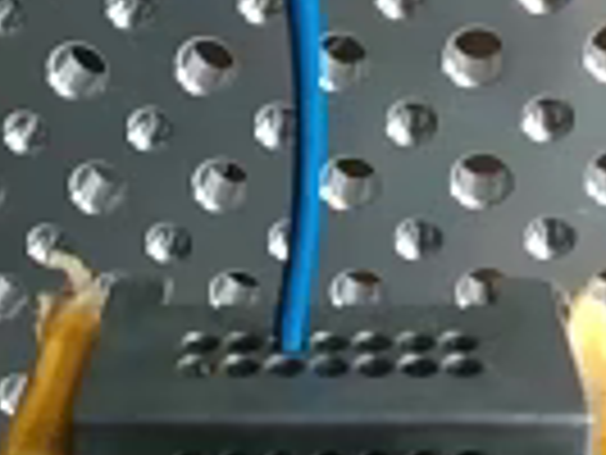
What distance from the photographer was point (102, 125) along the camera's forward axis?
0.691 feet

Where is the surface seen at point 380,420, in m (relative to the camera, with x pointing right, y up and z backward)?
(0.006, -0.014, -0.101)

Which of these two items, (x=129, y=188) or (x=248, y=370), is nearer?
(x=248, y=370)

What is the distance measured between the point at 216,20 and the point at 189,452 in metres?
0.108

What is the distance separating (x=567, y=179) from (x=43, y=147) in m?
0.081

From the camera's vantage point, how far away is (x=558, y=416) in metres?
0.102

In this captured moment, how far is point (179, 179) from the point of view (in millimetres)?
214

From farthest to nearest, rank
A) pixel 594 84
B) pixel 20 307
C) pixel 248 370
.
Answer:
pixel 20 307 → pixel 594 84 → pixel 248 370

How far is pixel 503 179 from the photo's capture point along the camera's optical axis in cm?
20.9

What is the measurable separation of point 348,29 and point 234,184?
0.033 meters

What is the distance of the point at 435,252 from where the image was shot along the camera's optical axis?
0.214 metres

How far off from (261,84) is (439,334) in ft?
0.327

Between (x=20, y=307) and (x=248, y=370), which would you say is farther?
(x=20, y=307)

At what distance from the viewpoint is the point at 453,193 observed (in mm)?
209

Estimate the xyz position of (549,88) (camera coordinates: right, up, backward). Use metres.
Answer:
(0.036, 0.020, -0.198)

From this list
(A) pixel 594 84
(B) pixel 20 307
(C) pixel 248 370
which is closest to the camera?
(C) pixel 248 370

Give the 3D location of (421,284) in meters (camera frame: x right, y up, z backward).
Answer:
(0.019, -0.009, -0.217)

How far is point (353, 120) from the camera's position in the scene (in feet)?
0.672

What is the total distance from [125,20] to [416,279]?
0.061m

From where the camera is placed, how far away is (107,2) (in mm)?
201

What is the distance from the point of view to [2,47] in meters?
0.206

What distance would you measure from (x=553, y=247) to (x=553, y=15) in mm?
39
